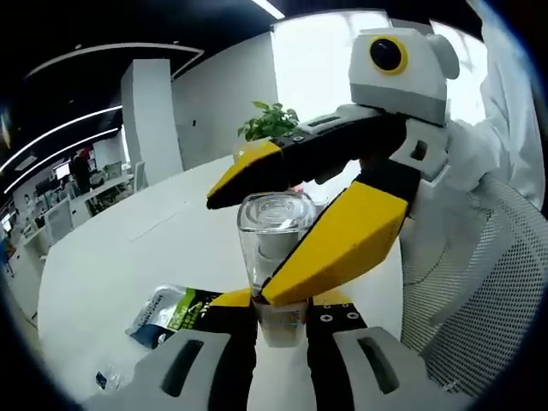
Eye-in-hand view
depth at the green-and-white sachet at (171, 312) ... 186 mm
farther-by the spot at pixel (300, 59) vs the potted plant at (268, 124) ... 956 mm
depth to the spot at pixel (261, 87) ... 2223 mm
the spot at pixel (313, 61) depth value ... 1808 mm
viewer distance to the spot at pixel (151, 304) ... 193 mm
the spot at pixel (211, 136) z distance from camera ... 2855 mm
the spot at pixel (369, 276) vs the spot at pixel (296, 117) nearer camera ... The spot at pixel (369, 276)
